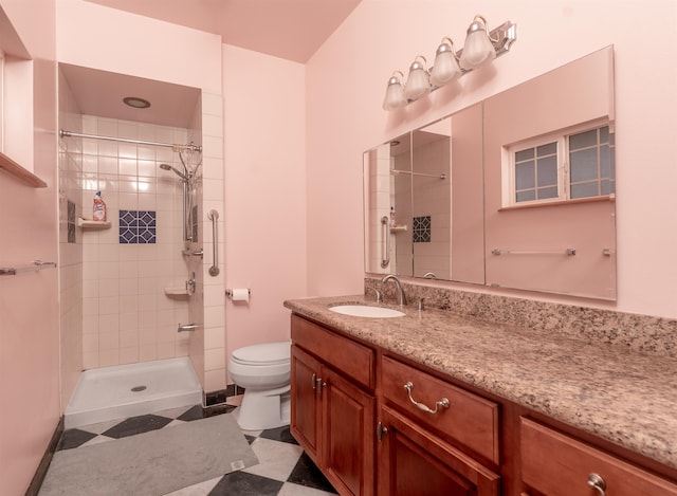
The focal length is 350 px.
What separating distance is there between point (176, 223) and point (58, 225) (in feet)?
3.82

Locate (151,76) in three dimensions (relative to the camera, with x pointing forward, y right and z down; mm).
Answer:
(2289, -1225, -1124)

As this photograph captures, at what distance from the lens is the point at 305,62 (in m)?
2.86

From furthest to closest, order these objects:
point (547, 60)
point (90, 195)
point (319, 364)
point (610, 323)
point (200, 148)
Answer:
point (90, 195) → point (200, 148) → point (319, 364) → point (547, 60) → point (610, 323)

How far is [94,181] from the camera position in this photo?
294 centimetres

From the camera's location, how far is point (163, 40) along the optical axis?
91.8 inches

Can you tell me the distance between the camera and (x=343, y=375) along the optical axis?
135 centimetres

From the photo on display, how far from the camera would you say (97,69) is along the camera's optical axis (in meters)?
2.16

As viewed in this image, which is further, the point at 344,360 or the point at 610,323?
the point at 344,360

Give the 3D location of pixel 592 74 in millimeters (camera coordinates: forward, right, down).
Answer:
(1029, 751, -512)

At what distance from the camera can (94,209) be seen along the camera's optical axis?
9.38ft

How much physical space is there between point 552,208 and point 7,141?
2224mm

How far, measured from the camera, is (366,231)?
2.10m

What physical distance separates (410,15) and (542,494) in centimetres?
194

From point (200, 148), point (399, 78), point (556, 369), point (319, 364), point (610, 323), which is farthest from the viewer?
point (200, 148)

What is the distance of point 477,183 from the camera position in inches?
56.0

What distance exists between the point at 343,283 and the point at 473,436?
1.58 m

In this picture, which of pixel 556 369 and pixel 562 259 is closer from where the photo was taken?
pixel 556 369

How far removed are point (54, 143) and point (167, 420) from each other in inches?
71.8

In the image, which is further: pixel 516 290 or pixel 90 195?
pixel 90 195

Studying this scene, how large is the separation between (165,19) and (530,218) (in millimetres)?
2539

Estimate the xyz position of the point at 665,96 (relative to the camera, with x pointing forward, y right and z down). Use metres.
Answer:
(0.89, 0.83, -0.39)

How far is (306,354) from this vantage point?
1.63m
